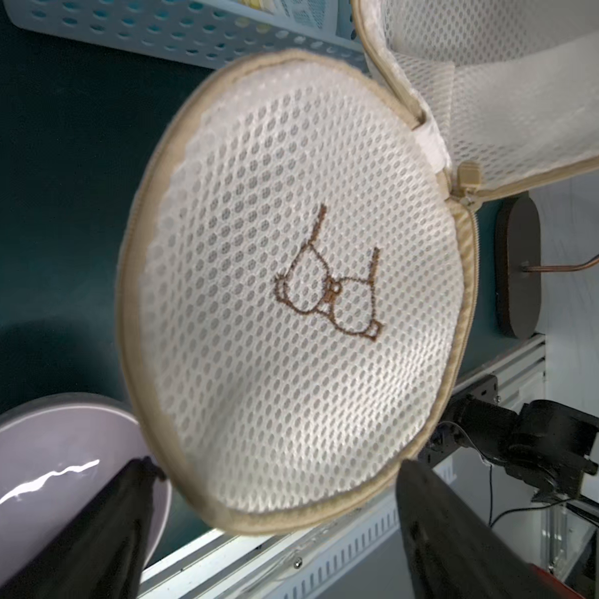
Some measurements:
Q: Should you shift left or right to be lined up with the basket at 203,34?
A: left
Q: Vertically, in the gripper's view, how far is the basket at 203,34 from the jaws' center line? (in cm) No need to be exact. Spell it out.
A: thirteen centimetres up
